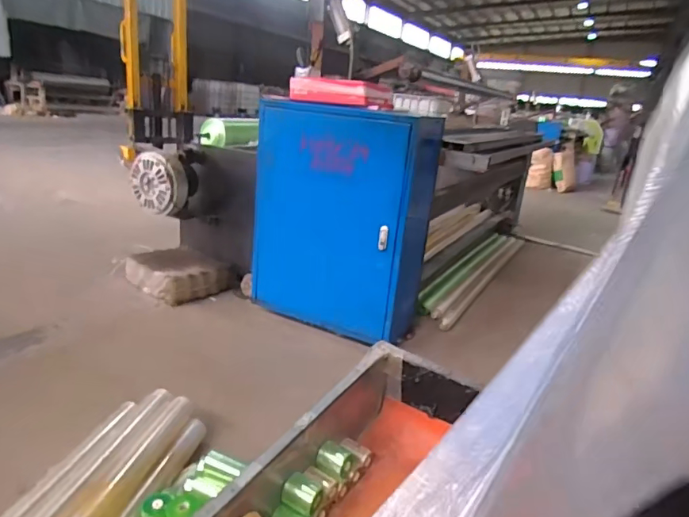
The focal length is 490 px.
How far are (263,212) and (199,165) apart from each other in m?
0.741

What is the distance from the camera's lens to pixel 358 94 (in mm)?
1655

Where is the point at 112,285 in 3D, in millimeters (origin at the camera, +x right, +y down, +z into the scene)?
(-1094, 129, 2320)

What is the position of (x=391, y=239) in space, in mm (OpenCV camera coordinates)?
(170, -71, 1780)

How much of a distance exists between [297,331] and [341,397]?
2.867ft

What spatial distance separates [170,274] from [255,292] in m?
0.395

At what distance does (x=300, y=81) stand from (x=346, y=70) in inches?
11.99

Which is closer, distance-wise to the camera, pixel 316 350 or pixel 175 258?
pixel 316 350

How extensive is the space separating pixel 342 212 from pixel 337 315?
43.8 centimetres

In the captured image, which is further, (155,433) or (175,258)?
(175,258)

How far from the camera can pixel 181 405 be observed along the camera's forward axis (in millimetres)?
1359

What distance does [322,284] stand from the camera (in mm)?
1994

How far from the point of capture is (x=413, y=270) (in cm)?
188.1

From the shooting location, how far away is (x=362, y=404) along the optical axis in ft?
4.122

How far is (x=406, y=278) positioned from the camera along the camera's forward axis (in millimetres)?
1847

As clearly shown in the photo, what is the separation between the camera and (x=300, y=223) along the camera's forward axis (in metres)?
1.957

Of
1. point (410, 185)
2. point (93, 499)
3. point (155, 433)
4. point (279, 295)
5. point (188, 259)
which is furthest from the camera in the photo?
point (188, 259)

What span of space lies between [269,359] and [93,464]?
80.4 cm

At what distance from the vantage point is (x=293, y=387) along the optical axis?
68.68 inches

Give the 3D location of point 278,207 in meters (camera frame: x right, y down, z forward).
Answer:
(-0.263, -0.204, 1.958)

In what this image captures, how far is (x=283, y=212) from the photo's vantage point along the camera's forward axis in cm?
196.3

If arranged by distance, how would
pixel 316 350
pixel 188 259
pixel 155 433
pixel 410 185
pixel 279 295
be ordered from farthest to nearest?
pixel 188 259
pixel 279 295
pixel 316 350
pixel 410 185
pixel 155 433

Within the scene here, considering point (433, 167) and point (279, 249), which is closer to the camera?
point (433, 167)
